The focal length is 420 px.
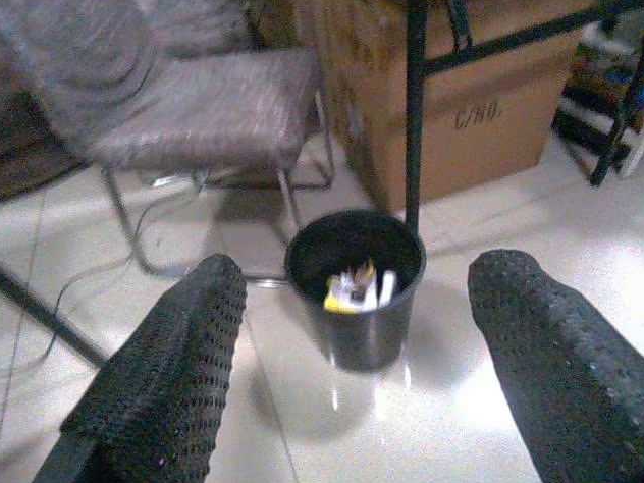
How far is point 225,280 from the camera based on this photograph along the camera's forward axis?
3.53 inches

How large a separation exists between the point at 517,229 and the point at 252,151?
68.0cm

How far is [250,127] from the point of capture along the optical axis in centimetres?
70.9

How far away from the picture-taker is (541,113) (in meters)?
1.008

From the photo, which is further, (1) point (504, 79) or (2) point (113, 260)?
(2) point (113, 260)

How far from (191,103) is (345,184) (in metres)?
0.517

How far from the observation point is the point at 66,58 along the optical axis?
748 mm

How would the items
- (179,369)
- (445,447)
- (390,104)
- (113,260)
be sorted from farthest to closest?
1. (113,260)
2. (390,104)
3. (445,447)
4. (179,369)

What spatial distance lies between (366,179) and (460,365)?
1.845 feet

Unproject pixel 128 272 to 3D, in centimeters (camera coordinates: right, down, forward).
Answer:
(-50.0, 8.2, 106.3)

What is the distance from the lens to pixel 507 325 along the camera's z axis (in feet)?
0.276

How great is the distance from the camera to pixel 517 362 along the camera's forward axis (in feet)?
0.266

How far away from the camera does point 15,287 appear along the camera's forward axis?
579 millimetres

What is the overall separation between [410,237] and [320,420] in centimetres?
38.2

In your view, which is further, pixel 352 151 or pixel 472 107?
pixel 352 151

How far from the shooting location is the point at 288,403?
802 millimetres

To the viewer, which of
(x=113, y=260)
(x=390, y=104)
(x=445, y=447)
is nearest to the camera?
(x=445, y=447)

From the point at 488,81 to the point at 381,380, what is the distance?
26.53 inches

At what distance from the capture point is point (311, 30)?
1.218 meters

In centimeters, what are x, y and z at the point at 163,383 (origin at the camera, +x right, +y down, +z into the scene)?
(-2.3, 2.1, 6.0)

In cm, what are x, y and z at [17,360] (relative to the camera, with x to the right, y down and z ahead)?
(-69.2, 27.0, 93.0)

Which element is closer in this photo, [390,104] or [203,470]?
[203,470]

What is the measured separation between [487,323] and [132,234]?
974mm
